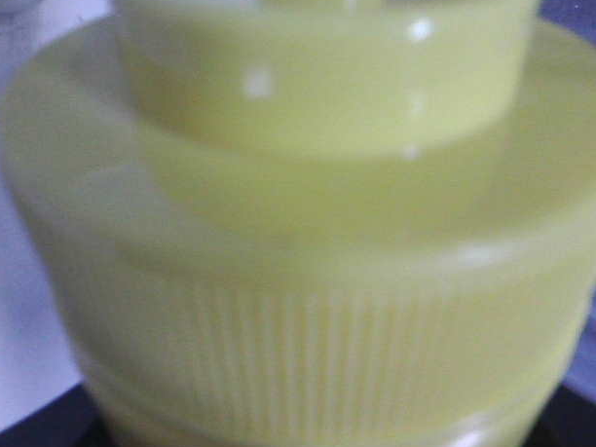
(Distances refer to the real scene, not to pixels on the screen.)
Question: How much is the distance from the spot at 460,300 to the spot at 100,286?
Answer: 7.9 cm.

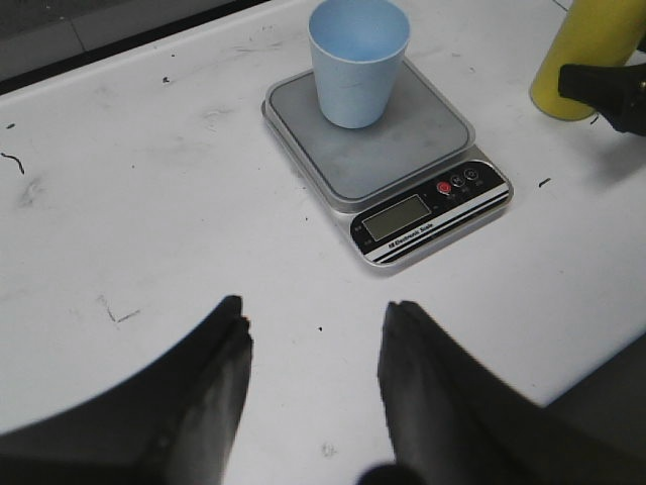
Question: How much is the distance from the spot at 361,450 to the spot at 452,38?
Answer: 42.2 cm.

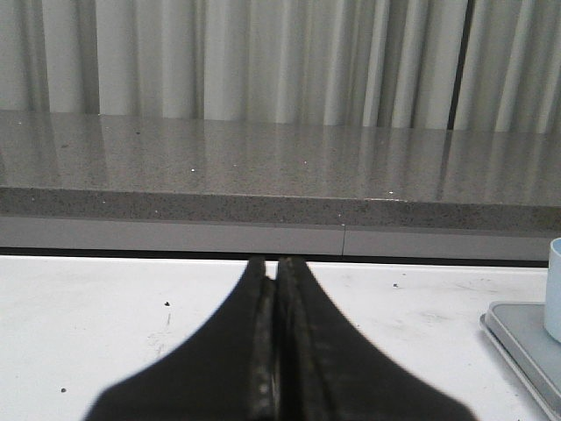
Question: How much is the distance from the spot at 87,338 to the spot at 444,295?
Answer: 40.6 cm.

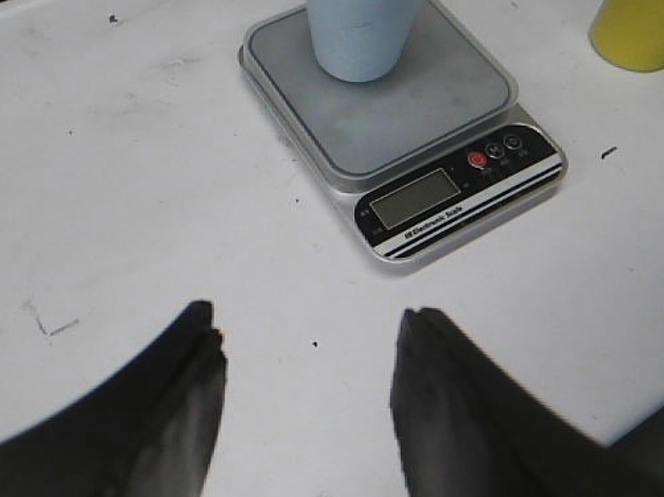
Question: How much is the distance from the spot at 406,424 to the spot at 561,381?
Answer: 27.7 cm.

